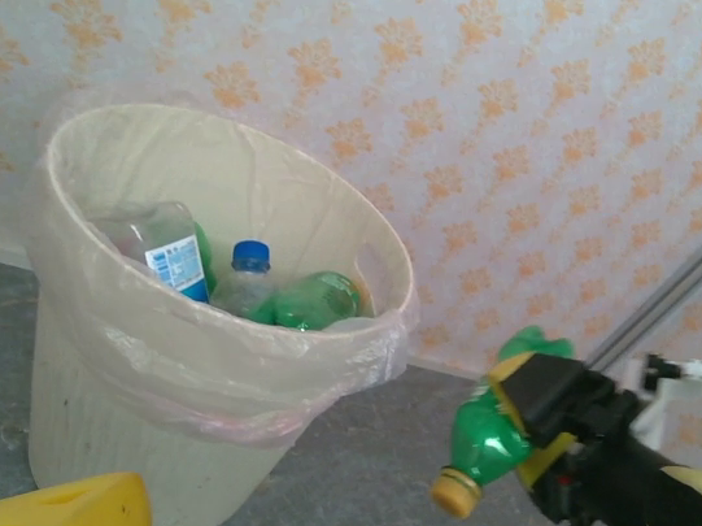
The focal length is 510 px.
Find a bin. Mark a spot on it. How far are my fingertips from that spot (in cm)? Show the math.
Where the fingertips would meet: at (394, 496), depth ≈ 9.4 cm
Bin: at (177, 391), depth ≈ 29.4 cm
Ahead = object depth − fingertip depth = 29.4 − 9.4 = 20.0 cm
Right of the fingertips ≈ -12.3 cm
Down from the fingertips ≈ 1.4 cm
Distance = √(ahead² + right² + down²) = √(20.0² + (-12.3)² + 1.4²) = 23.5 cm
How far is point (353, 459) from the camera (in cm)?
63.5
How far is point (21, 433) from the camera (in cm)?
46.2
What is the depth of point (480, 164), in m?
0.67
